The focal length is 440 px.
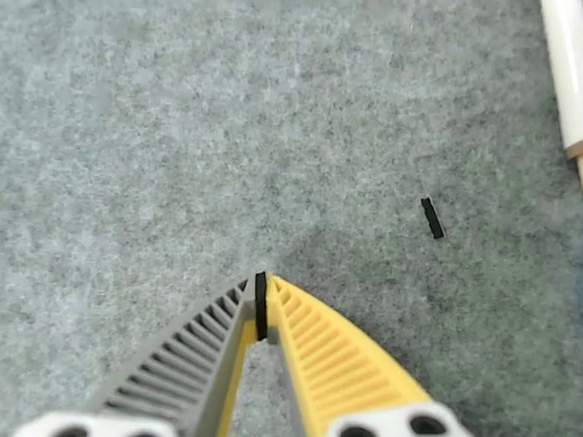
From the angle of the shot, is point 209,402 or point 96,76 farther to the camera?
point 96,76

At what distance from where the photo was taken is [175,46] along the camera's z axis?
14.8 cm

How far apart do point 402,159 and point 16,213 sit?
0.423 feet

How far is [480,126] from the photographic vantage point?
5.37 inches

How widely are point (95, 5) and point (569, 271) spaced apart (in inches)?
6.94

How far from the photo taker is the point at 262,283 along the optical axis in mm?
124

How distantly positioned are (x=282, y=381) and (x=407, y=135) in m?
0.085

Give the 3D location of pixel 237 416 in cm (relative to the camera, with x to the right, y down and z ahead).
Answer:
(-1.7, 6.0, 13.5)

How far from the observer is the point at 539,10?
138 millimetres

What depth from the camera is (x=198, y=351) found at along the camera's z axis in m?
0.098

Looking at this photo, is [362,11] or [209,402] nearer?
[209,402]

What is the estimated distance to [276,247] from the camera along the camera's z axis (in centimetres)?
13.8

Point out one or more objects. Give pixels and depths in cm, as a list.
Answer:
- pens (575, 69): 12.8 cm

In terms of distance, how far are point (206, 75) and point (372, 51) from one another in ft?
0.179

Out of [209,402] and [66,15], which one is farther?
[66,15]

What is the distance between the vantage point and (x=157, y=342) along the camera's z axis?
0.098 metres

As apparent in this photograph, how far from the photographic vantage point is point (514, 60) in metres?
0.137

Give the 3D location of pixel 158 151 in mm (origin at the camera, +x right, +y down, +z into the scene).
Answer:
(-44, -22, 145)
